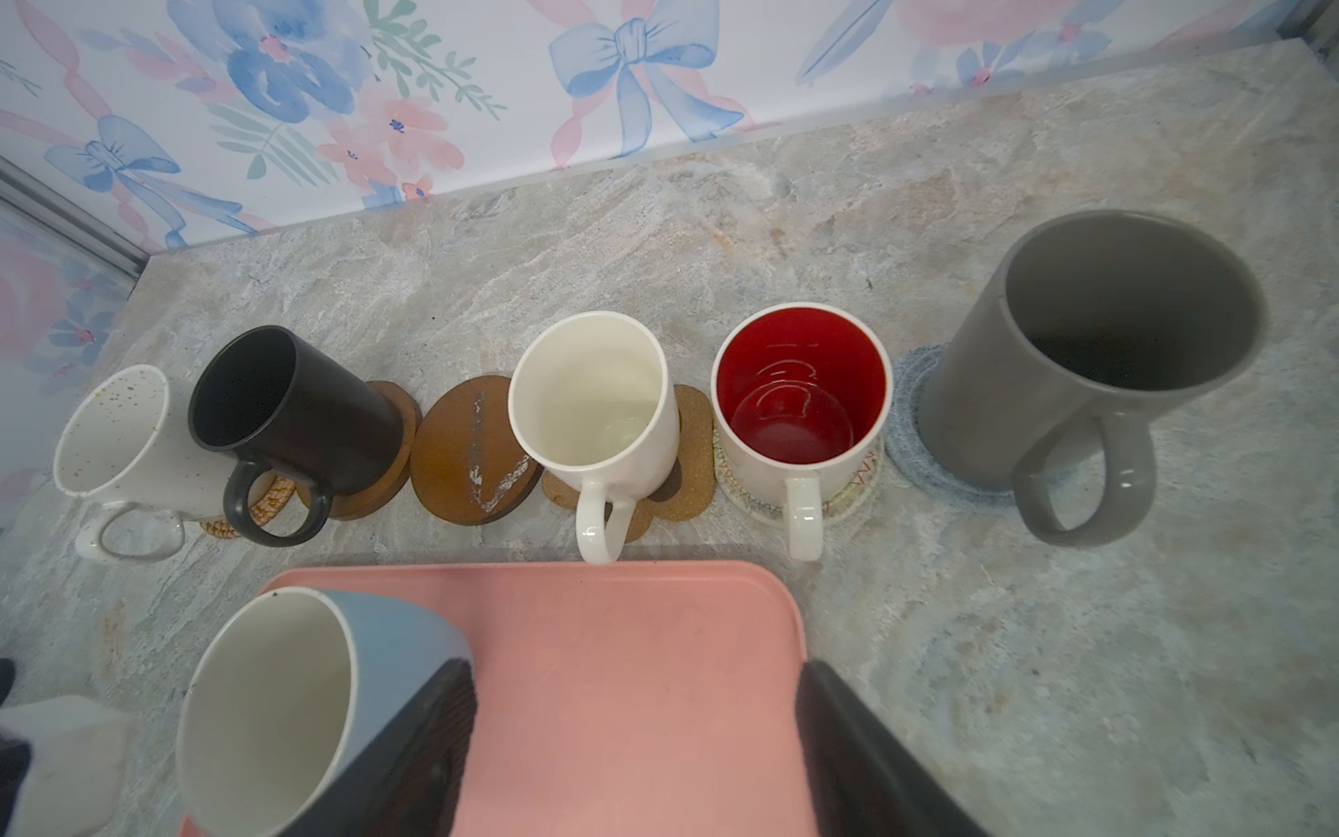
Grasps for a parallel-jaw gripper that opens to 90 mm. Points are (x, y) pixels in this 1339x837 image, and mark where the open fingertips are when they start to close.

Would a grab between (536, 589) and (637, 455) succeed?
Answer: No

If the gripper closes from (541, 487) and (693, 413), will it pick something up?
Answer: Yes

